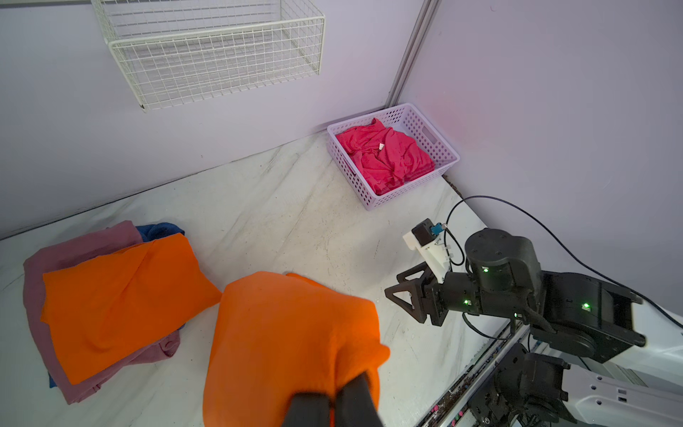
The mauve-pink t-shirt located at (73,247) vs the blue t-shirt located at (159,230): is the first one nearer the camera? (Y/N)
Y

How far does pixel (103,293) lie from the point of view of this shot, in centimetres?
Maybe 38.6 centimetres.

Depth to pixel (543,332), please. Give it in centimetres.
Depth: 28.8 centimetres.

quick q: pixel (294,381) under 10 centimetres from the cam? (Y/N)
Y

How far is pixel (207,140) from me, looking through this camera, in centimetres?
I'd estimate 57.7 centimetres.

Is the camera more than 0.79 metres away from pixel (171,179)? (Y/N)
N

